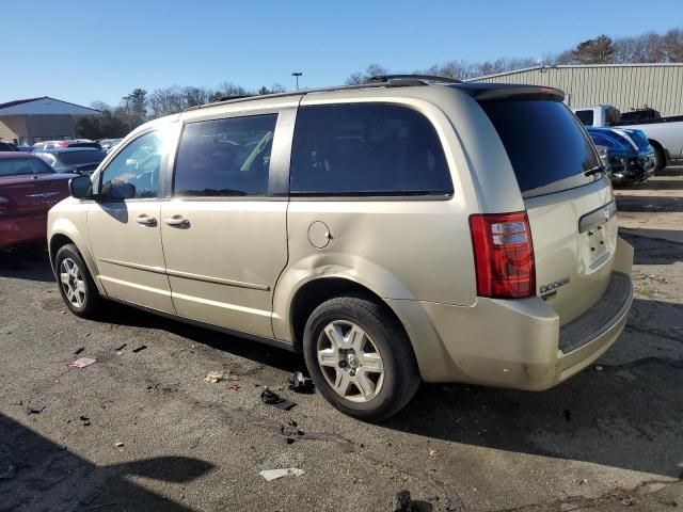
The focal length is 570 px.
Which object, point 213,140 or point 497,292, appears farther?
point 213,140

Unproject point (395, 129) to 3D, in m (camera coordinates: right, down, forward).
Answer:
(0.30, -0.70, 3.14)

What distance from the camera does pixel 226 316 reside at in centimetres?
406

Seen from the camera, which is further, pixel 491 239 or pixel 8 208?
pixel 8 208

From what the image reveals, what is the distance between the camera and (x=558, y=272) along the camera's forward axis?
117 inches

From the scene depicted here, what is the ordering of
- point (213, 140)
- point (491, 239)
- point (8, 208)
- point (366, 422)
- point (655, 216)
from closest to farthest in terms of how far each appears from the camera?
1. point (491, 239)
2. point (366, 422)
3. point (213, 140)
4. point (8, 208)
5. point (655, 216)

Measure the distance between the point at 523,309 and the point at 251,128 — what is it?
2179mm

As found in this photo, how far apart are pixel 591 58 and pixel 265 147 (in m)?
71.2

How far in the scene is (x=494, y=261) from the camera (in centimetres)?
274

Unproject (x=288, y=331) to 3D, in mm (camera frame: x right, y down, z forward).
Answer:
(-344, 490, 3701)

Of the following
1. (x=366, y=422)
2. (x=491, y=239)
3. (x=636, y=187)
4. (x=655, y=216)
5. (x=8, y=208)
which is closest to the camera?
(x=491, y=239)

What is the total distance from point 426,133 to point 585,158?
122cm

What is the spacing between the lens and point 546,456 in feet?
10.00

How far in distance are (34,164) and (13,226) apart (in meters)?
2.34

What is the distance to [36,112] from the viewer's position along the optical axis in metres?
60.3

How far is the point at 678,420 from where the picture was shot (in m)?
3.31

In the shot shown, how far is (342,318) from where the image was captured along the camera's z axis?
10.9ft

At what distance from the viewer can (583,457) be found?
3018mm

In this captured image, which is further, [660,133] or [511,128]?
[660,133]

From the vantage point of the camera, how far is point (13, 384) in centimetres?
423

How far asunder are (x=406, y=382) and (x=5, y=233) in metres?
6.71

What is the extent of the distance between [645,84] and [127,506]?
3313 cm

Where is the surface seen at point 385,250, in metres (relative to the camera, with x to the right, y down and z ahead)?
(0.24, -0.03, 3.05)
